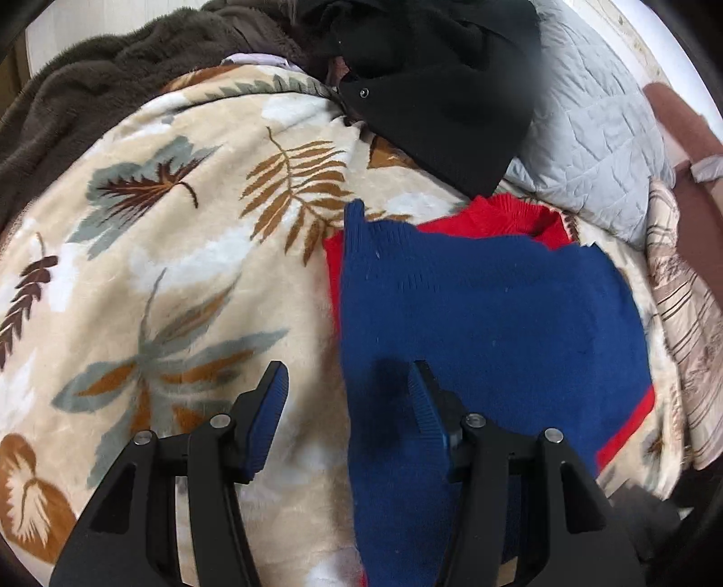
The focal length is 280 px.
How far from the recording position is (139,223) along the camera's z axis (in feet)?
0.523

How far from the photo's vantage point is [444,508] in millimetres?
95

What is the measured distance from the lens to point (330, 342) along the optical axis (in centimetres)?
15.9

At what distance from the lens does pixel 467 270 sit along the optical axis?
169 mm

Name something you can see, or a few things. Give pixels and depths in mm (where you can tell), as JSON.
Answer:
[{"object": "brown fleece", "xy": [91, 90]}, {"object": "leaf-patterned blanket", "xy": [190, 253], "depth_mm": 167}, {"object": "striped cloth", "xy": [687, 325]}, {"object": "black garment", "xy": [443, 90], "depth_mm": 209}, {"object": "small blue knit sweater", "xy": [488, 325], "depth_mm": 149}, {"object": "grey quilted pillow", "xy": [601, 134]}]

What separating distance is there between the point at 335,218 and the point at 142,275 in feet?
0.487

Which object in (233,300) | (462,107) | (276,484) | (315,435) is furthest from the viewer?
(462,107)

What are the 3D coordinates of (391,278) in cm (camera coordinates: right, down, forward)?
(2.4, -0.9, 15.2)

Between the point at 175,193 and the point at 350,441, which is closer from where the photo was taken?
the point at 350,441

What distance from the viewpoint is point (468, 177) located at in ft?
0.811

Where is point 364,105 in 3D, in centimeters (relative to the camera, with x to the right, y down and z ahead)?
(1.8, -20.4, 25.0)

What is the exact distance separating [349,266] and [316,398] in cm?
7.2

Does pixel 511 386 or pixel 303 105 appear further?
pixel 303 105

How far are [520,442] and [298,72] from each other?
397 mm

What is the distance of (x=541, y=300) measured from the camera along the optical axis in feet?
0.543

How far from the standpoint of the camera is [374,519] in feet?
0.317

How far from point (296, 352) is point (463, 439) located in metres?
0.104

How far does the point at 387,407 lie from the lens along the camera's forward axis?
0.120 m
